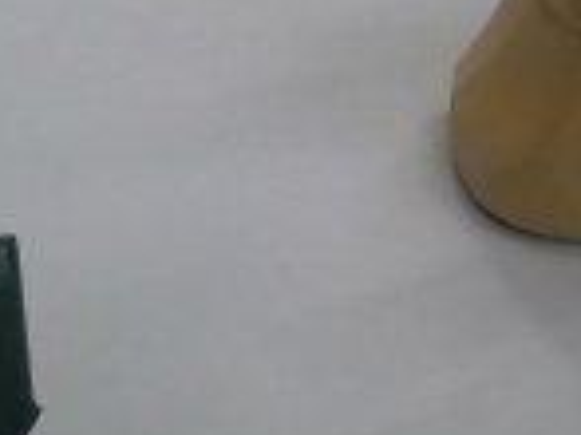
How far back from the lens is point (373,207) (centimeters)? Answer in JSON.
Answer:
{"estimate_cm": 24}
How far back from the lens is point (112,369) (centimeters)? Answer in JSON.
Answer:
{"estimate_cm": 19}
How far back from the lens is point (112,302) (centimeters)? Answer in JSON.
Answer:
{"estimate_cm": 20}
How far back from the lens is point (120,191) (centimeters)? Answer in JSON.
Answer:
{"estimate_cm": 23}
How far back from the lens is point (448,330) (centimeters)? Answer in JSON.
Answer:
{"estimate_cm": 21}
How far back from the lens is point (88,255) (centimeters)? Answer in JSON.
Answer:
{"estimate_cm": 21}
